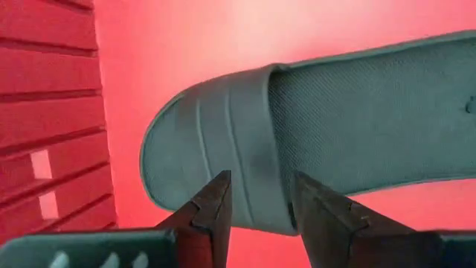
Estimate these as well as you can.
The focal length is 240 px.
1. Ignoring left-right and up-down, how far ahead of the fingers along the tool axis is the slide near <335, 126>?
50 millimetres.
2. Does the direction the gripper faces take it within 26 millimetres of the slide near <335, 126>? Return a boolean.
False
